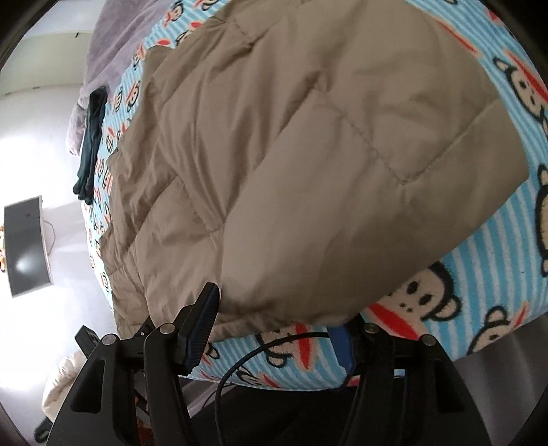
What's the spatial distance between the point at (x=322, y=206) and the point at (x=317, y=162)?
A: 2.0 cm B: 0.9 cm C: 0.4 cm D: 0.2 cm
A
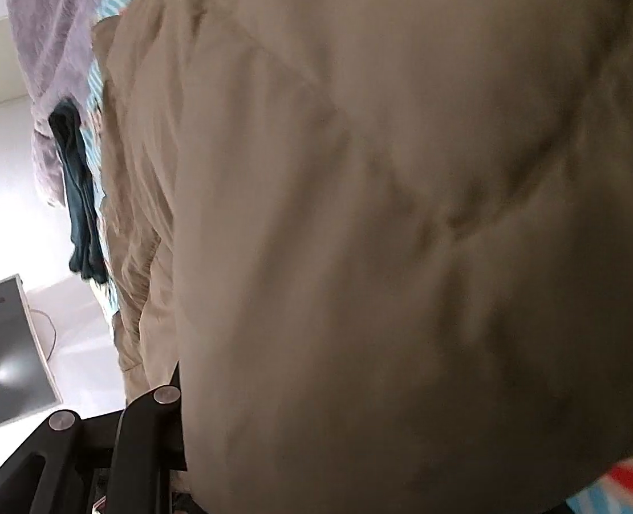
What's the spatial distance between the point at (x=238, y=91) and the point at (x=80, y=345)?
A: 185.4 cm B: 47.5 cm C: 93.9 cm
A
